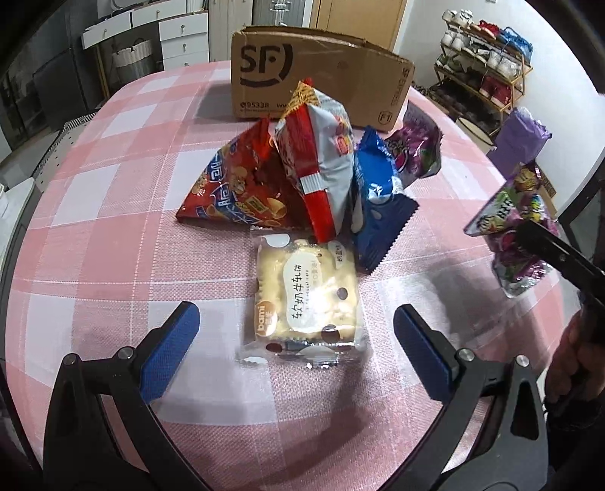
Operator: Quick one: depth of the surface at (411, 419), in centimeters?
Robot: 11.8
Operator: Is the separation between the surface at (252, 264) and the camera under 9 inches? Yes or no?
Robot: yes
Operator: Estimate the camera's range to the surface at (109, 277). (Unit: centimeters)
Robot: 15.1
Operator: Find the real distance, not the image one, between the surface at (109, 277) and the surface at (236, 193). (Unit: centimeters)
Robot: 13.5
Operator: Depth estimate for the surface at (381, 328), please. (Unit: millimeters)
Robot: 158
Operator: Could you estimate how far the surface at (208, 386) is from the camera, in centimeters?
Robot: 12.1
